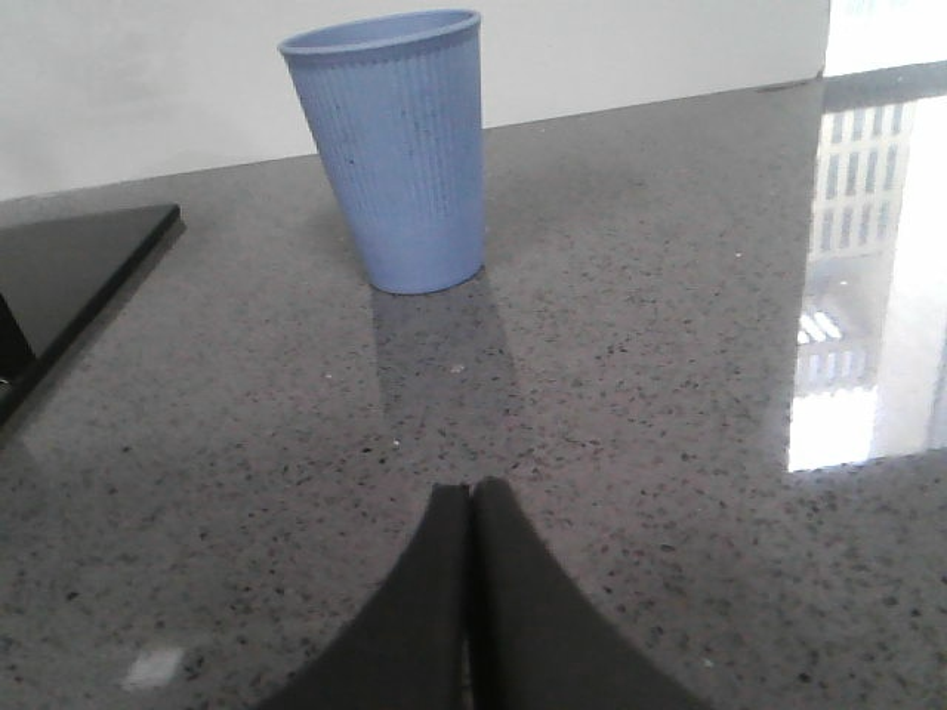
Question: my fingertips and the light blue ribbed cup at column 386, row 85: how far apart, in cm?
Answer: roughly 19.2 cm

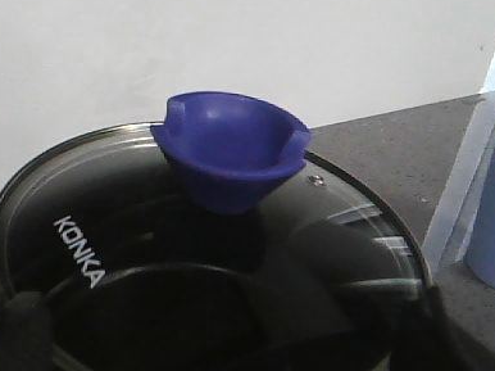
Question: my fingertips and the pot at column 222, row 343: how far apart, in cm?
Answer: roughly 8.1 cm

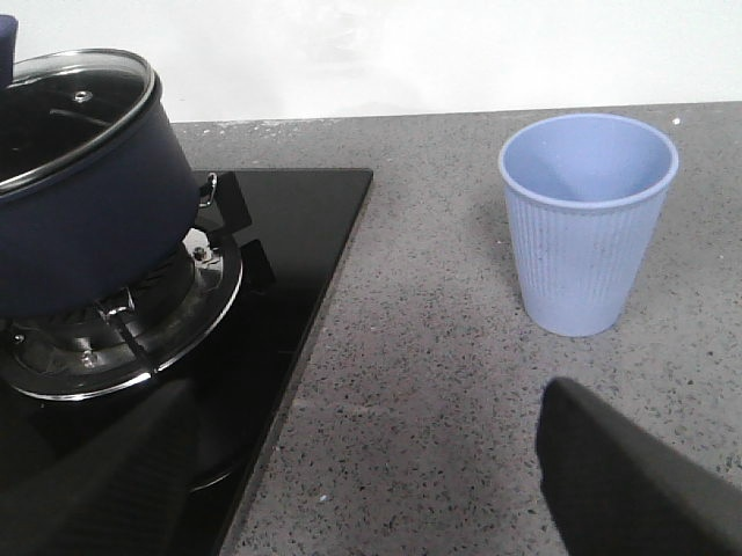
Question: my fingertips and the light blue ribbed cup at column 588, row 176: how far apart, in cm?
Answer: roughly 24.5 cm

